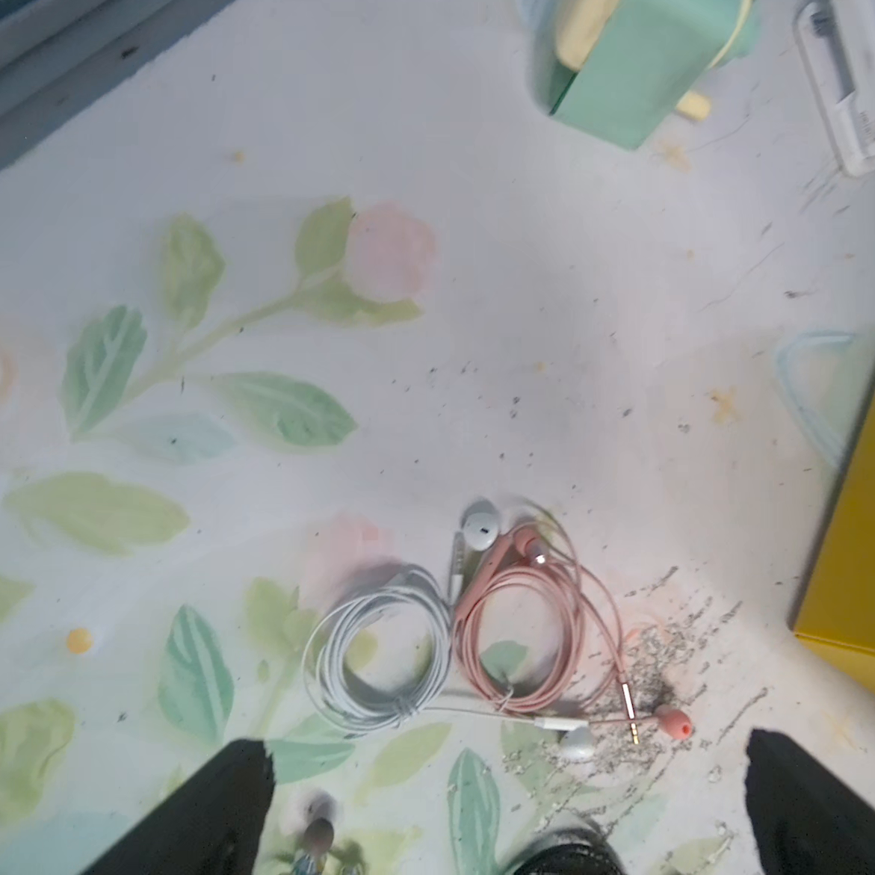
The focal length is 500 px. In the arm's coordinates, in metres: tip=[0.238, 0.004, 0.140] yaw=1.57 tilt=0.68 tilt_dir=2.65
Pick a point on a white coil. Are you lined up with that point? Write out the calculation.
White coil: pixel (378, 653)
Where the gripper would land if it went straight down: (398, 621)
Gap right in the picture ≈ -0.008 m
Gap up in the picture ≈ -0.012 m
Picture right, in the arm's axes = (cos(yaw), sin(yaw)) = (cos(1.57), sin(1.57)) = (0.001, 1.000)
Picture up, in the arm's axes = (-sin(yaw), cos(yaw)) = (-1.000, 0.001)
Move = gap right × picture right + gap up × picture up = -0.008 × (0.001, 1.000) + (-0.012) × (-1.000, 0.001) = (0.012, -0.008) m
New position = tip + move = (0.238, 0.004) + (0.012, -0.008) = (0.250, -0.004) m
Length of the move = √(0.012² + (-0.008)²) = 0.014 m
Lined up (within 0.02 m)? 0.014 < 0.02, so yes
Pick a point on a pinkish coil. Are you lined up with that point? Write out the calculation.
Pinkish coil: pixel (526, 638)
Where the gripper would land if it went straight down: (398, 621)
Gap right in the picture ≈ 0.058 m
Gap up in the picture ≈ -0.011 m
Picture right, in the arm's axes = (cos(yaw), sin(yaw)) = (cos(1.57), sin(1.57)) = (0.001, 1.000)
Picture up, in the arm's axes = (-sin(yaw), cos(yaw)) = (-1.000, 0.001)
Move = gap right × picture right + gap up × picture up = 0.058 × (0.001, 1.000) + (-0.011) × (-1.000, 0.001) = (0.011, 0.058) m
New position = tip + move = (0.238, 0.004) + (0.011, 0.058) = (0.249, 0.062) m
Length of the move = √(0.011² + 0.058²) = 0.059 m
Lined up (within 0.02 m)? 0.059 ≥ 0.02, so no
